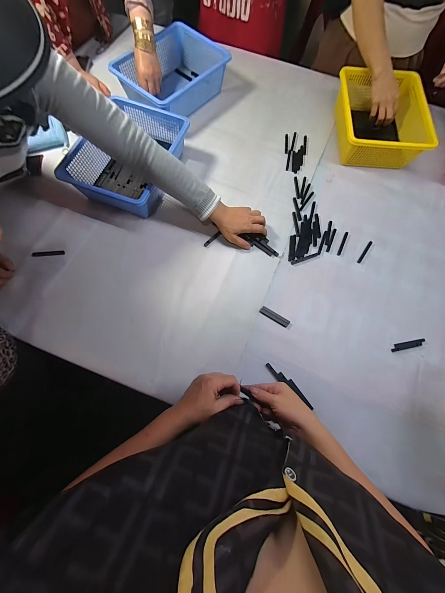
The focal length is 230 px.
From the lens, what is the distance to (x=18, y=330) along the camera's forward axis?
0.544m

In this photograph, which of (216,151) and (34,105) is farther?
(216,151)

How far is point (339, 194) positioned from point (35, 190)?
900 mm

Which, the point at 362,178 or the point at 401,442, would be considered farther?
the point at 362,178

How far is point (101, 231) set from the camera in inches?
25.20

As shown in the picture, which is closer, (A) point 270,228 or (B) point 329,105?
(A) point 270,228

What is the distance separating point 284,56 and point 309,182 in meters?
0.635

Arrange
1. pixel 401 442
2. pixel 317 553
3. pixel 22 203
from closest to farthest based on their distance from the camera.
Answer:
pixel 317 553 < pixel 401 442 < pixel 22 203

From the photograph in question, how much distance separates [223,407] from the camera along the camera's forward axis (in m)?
0.404

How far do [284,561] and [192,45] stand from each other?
1.244 m

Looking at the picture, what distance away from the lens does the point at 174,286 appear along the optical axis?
59.6cm

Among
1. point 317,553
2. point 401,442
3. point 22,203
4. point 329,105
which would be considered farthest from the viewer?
point 329,105

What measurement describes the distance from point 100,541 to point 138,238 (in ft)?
1.948

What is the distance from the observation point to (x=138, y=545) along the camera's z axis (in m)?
0.175

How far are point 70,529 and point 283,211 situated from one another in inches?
28.03

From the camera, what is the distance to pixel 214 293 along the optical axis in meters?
0.595

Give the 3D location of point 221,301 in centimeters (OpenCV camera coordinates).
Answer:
(-0.1, 1.2, 58.9)

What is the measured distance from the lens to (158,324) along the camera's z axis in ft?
1.876

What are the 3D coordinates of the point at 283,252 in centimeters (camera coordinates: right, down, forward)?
(16.7, -12.1, 63.8)

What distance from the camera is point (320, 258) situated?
634 millimetres

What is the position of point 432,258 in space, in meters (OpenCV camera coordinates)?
(0.579, -0.105, 0.647)

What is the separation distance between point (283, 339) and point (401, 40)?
100.7 centimetres

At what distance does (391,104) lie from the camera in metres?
0.714
